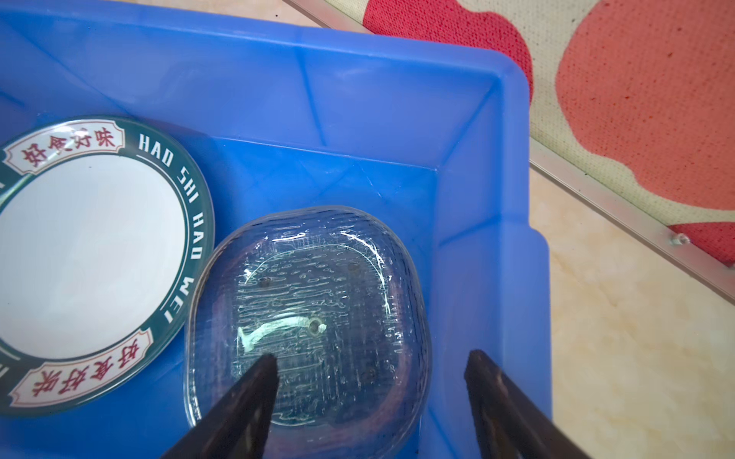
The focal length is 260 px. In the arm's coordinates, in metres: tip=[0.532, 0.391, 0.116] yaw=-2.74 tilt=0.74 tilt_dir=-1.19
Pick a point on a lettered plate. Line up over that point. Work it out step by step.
Lettered plate: at (108, 215)
Where the gripper would land: (366, 337)
Error right in the picture ≈ -0.188 m
Error up in the picture ≈ 0.077 m
Picture right, in the arm's axes = (cos(yaw), sin(yaw)) = (cos(-2.74), sin(-2.74)) = (-0.920, -0.391)
Picture up, in the arm's axes = (-sin(yaw), cos(yaw)) = (0.391, -0.920)
Move = error right × picture right + error up × picture up = -0.188 × (-0.920, -0.391) + 0.077 × (0.391, -0.920) = (0.203, 0.003) m
Target = tip + move = (0.532, 0.391) + (0.203, 0.003) = (0.735, 0.394) m
Length of the move = √(0.203² + 0.003²) = 0.203 m
Lined up before moving (within 0.02 m)? 0.203 ≥ 0.02, so no
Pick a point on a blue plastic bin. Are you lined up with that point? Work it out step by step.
Blue plastic bin: at (310, 117)
Where the gripper would land: (366, 337)
Error right in the picture ≈ -0.038 m
Error up in the picture ≈ 0.130 m
Picture right, in the arm's axes = (cos(yaw), sin(yaw)) = (cos(-2.74), sin(-2.74)) = (-0.920, -0.391)
Picture up, in the arm's axes = (-sin(yaw), cos(yaw)) = (0.391, -0.920)
Move = error right × picture right + error up × picture up = -0.038 × (-0.920, -0.391) + 0.130 × (0.391, -0.920) = (0.086, -0.105) m
Target = tip + move = (0.532, 0.391) + (0.086, -0.105) = (0.618, 0.286) m
Length of the move = √(0.086² + (-0.105)²) = 0.136 m
Lined up (within 0.02 m)? 0.136 ≥ 0.02, so no
